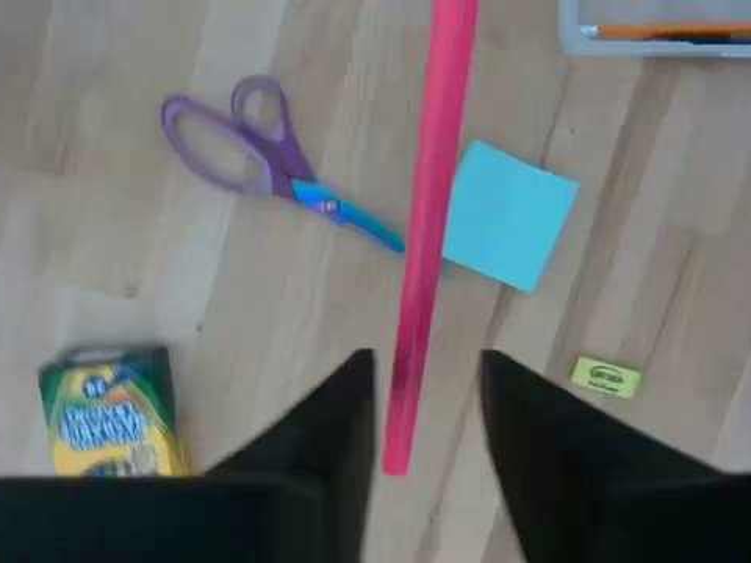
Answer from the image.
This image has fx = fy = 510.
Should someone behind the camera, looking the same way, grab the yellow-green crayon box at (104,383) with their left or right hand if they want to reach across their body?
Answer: Right.
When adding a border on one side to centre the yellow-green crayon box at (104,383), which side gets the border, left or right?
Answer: Left.
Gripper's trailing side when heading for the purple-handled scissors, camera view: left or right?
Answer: Right.
